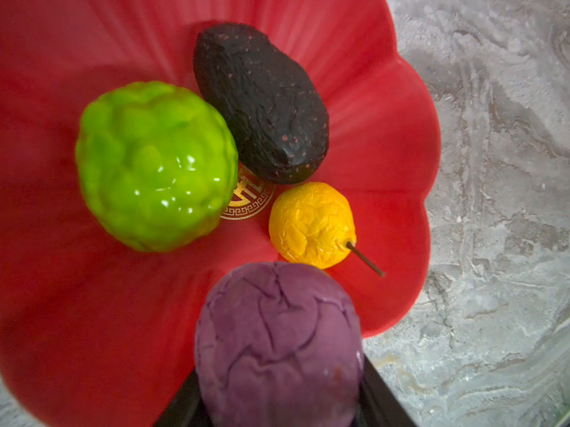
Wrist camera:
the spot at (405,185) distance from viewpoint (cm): 16
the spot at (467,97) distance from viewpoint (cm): 24
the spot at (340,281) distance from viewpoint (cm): 16
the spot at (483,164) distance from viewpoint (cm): 25
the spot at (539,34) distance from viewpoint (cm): 28
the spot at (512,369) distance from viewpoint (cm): 25
